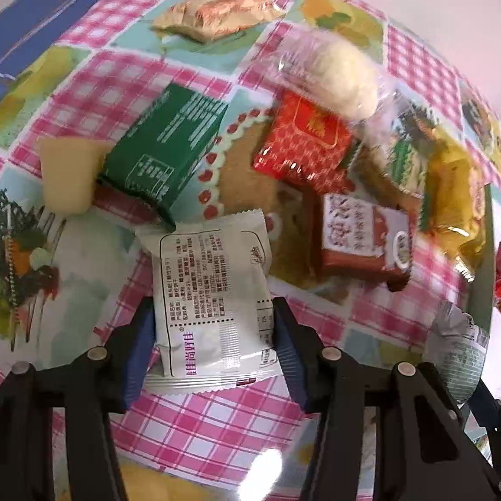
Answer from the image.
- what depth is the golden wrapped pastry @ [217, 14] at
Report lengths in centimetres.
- 14.7 cm.
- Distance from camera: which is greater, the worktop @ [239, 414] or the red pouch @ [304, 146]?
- The red pouch.
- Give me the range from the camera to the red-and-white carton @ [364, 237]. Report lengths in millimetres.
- 122 mm.
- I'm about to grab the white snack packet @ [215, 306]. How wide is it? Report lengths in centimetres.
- 4.9 cm.
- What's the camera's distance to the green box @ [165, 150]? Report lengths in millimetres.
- 125 mm.
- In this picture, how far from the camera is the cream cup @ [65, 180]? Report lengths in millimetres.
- 118 mm.
